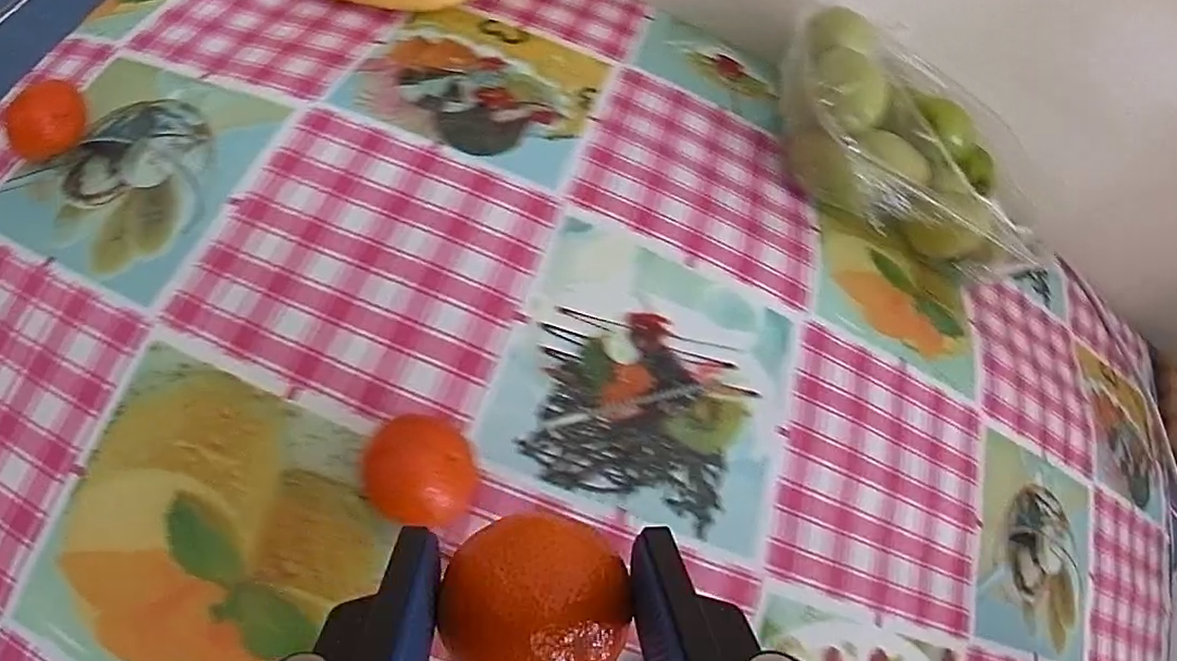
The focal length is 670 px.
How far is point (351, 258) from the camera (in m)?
0.252
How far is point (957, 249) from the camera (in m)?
0.318
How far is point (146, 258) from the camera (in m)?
0.230
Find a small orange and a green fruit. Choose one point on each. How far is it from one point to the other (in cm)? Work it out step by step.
Small orange: pixel (420, 471), depth: about 19.4 cm
Green fruit: pixel (855, 88), depth: about 28.8 cm
Offset in the image plane: about 26.4 cm
Depth offset = 28.8 - 19.4 = 9.4 cm
Distance = sqrt(offset in the image plane^2 + depth offset^2) = sqrt(26.4^2 + 9.4^2) = 28.0 cm
